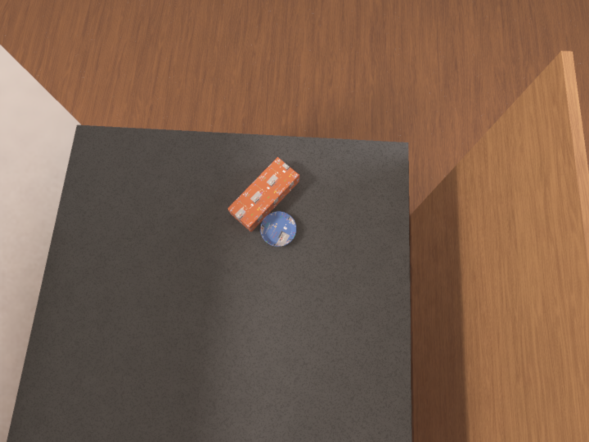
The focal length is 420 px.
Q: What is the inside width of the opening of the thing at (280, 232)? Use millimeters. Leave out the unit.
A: 86
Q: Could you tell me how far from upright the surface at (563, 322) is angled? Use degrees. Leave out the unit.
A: 0
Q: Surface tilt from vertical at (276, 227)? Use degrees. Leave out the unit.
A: 90
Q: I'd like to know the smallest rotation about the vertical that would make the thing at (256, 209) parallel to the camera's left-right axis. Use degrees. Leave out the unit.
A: 48
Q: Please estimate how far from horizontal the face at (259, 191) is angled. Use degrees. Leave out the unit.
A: 0
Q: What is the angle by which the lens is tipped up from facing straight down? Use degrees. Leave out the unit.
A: 16
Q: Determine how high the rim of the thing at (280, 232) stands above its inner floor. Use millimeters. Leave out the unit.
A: 16
